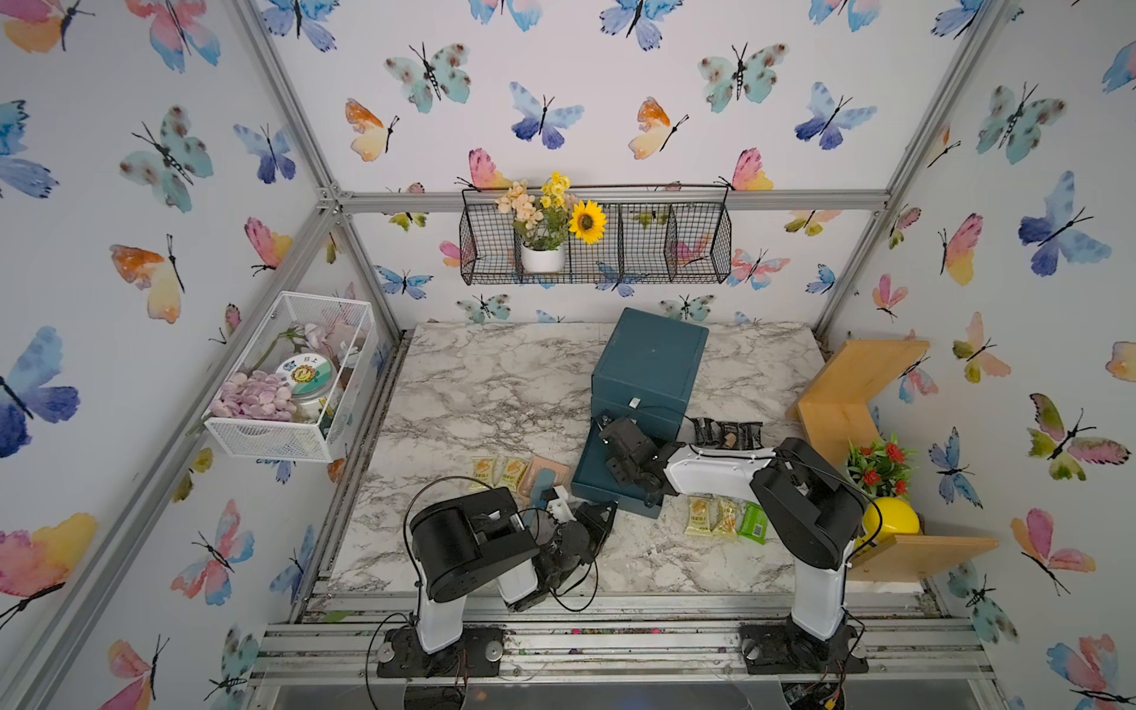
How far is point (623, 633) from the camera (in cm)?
78.1
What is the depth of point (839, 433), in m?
0.948
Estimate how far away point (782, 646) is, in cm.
74.8
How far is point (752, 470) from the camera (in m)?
0.547
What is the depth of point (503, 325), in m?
1.241
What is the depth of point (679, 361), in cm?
87.0
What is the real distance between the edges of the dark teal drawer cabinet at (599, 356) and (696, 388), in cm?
19.3
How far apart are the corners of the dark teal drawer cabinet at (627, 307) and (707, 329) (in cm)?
17.3
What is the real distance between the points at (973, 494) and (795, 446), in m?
0.492
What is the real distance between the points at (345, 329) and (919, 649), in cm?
114.5
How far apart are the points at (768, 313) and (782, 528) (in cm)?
82.1
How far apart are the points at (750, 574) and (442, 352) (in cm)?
88.9
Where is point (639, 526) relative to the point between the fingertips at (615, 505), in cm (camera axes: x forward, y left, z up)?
0.6, -4.9, -4.5
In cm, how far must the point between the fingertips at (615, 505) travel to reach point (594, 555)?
10.7
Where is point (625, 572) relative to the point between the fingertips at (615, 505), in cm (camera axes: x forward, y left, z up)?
-4.6, -1.6, -11.3
